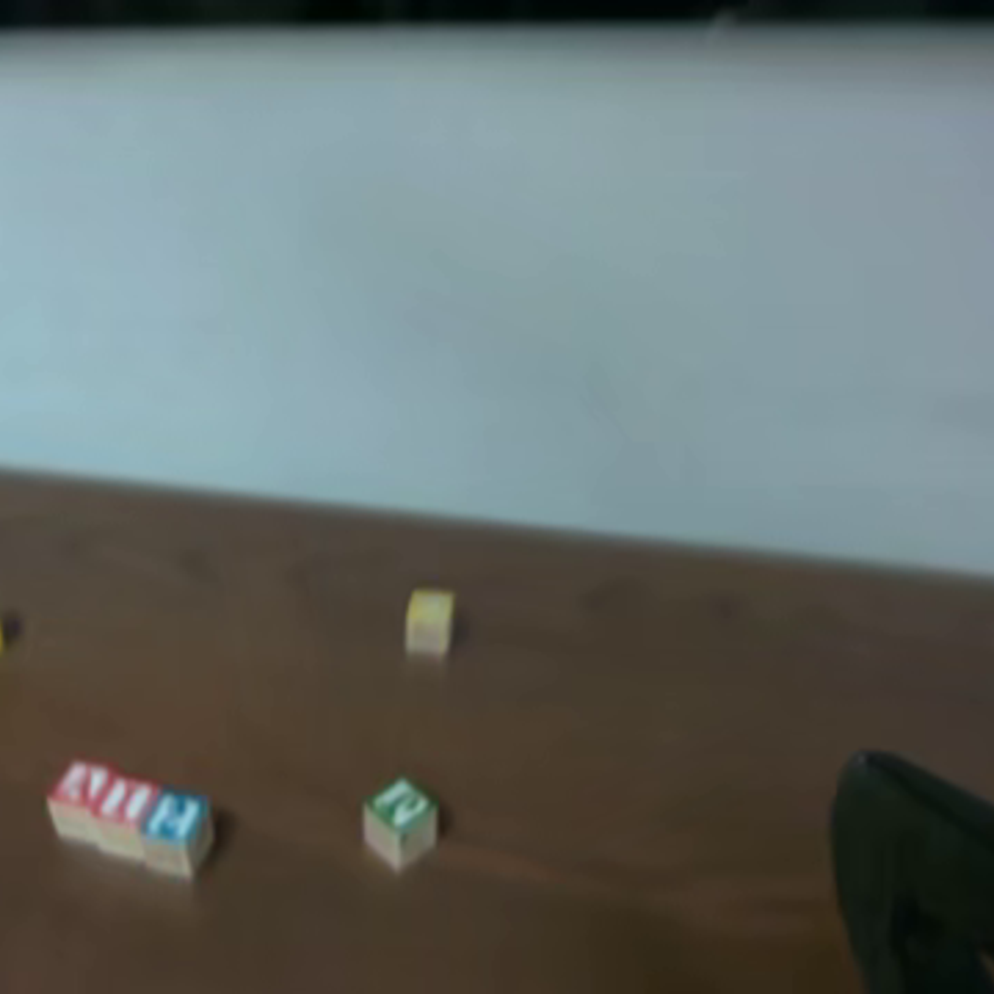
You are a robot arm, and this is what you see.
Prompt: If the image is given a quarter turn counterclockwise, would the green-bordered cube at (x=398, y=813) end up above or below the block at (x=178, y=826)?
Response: above

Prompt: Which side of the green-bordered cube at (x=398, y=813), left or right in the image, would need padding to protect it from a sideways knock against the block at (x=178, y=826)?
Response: left

